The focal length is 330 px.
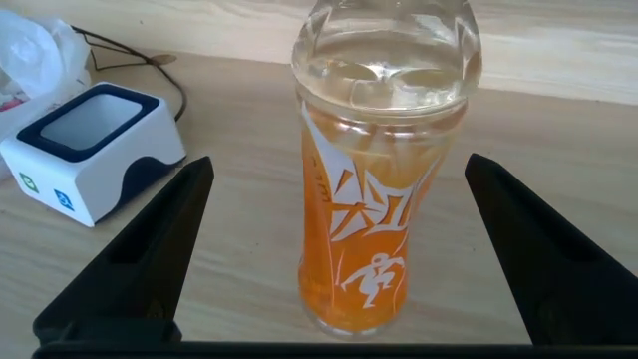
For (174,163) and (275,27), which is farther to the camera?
(275,27)

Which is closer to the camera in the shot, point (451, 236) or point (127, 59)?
point (451, 236)

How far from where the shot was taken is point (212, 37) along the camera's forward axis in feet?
1.755

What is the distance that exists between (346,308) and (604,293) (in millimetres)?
129

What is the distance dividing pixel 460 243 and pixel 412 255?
43 millimetres

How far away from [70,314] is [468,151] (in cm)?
35.8

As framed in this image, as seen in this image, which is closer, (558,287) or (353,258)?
(558,287)

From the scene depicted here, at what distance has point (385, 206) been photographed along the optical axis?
12.7cm

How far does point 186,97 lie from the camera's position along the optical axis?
1.478 ft

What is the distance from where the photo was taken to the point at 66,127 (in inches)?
11.00

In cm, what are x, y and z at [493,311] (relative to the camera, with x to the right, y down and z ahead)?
(12.2, 8.9, 22.3)

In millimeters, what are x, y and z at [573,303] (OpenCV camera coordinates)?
(56, 27, 71)

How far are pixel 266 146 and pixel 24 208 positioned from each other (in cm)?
22.4

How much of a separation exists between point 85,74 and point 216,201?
28.2 centimetres

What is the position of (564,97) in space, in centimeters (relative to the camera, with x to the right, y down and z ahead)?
(32.9, -11.3, 42.9)

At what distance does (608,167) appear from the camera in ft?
1.081

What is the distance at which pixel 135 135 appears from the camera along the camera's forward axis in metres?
0.276

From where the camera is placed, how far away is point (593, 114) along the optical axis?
0.401 metres

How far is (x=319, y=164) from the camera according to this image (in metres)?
0.119

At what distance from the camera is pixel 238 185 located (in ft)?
1.021

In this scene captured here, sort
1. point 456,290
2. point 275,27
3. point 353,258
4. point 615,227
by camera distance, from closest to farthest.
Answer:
point 353,258, point 456,290, point 615,227, point 275,27

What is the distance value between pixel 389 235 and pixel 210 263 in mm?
159

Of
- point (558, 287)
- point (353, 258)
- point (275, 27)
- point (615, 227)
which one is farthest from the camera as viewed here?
point (275, 27)
